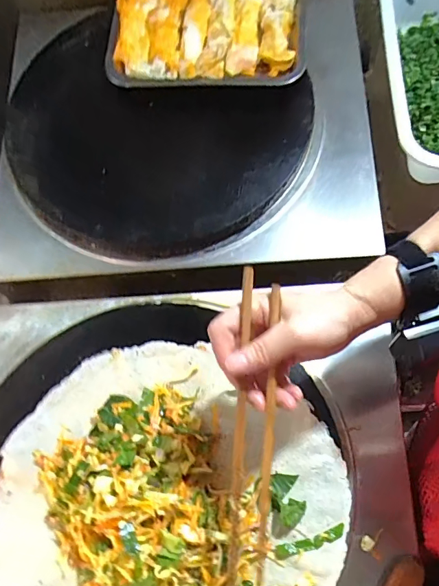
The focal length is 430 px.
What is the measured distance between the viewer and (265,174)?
0.561m

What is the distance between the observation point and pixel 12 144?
0.644 metres

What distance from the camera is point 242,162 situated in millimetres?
582

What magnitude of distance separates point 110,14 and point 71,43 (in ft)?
0.226

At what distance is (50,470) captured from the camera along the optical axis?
429 millimetres

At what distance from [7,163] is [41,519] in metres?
0.442

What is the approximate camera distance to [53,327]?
1.796 feet

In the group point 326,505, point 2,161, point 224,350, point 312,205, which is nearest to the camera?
point 224,350

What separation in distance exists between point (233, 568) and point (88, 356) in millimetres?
270

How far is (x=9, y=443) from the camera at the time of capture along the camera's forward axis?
45.6 centimetres

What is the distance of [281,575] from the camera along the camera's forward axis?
0.361 meters

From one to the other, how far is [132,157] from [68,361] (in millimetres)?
271

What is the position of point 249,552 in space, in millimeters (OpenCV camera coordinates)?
(27, 245, 367)

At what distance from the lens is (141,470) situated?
392 millimetres

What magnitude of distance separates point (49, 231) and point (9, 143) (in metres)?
0.129

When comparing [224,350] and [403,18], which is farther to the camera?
[403,18]

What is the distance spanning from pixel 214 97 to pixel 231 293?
0.846 ft

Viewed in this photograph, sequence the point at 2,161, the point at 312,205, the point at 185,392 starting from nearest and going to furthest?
the point at 185,392 < the point at 312,205 < the point at 2,161

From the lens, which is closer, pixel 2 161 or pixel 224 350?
pixel 224 350

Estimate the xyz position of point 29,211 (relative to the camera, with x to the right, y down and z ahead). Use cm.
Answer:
(-22.4, -8.8, 61.2)

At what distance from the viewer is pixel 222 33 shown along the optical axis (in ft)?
2.147

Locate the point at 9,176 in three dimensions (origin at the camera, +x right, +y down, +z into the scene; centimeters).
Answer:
(-25.0, -13.1, 63.2)

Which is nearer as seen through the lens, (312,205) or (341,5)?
(312,205)
